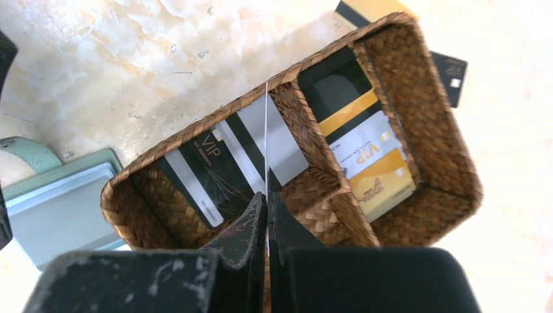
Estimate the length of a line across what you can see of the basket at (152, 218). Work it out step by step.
Physical size ~ 13.2 cm
Edges: (308, 168), (451, 113)
Size in the image = sqrt((451 - 308)**2 + (168 - 113)**2) = 153 px
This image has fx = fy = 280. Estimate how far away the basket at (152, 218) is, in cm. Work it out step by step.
Depth = focal length * physical size / size in the image = 280 * 13.2 / 153 = 24.2 cm
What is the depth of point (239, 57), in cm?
26.2
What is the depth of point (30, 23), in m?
0.22
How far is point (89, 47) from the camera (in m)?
0.23
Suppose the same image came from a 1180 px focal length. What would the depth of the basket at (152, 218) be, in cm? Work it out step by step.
Depth = focal length * physical size / size in the image = 1180 * 13.2 / 153 = 101.8 cm
